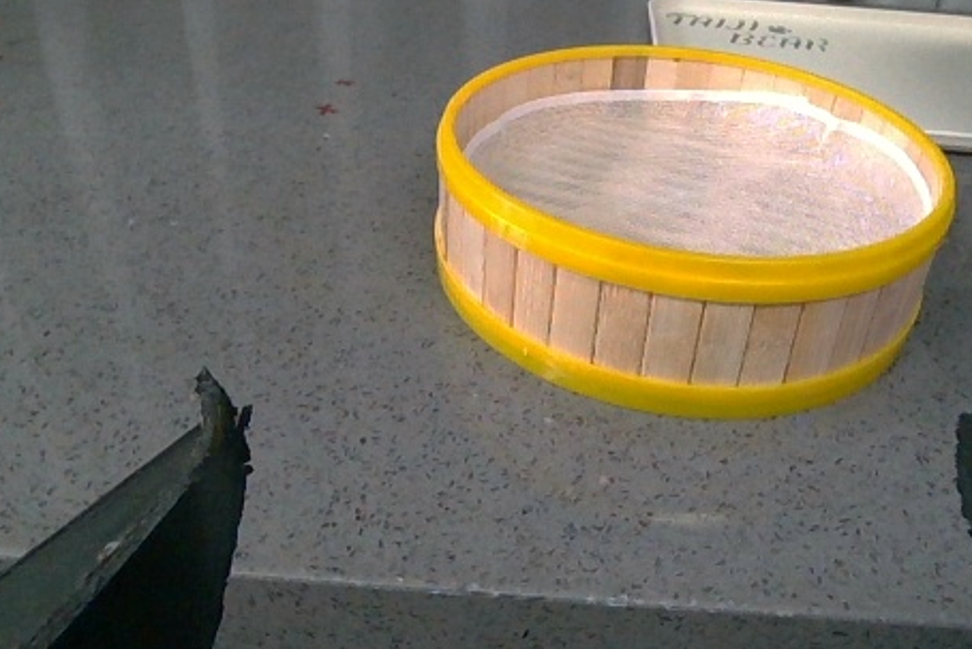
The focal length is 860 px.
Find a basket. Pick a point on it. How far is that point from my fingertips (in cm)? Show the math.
Where the fingertips would meet: pixel (591, 444), depth ≈ 10.2 cm
Basket: pixel (681, 320), depth ≈ 29.0 cm
Ahead = object depth - fingertip depth = 29.0 - 10.2 = 18.8 cm
Right of the fingertips ≈ 4.7 cm
Down from the fingertips ≈ -0.2 cm
Straight-line distance = √(ahead² + right² + down²) = √(18.8² + 4.7² + (-0.2)²) = 19.4 cm
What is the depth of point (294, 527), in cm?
26.3
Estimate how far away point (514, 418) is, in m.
0.307
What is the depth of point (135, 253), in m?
0.388
